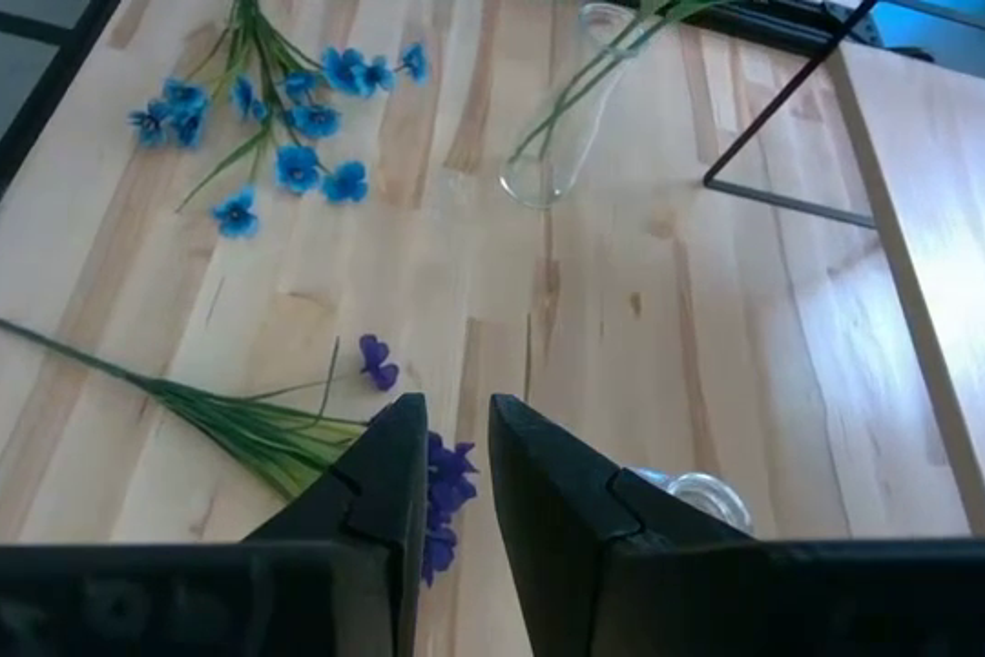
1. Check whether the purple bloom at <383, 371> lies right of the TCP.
No.
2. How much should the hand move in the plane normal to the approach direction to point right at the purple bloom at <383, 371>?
Left: 1.2 in; down: 4.1 in.
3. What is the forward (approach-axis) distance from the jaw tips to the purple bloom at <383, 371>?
About 9.6 in.
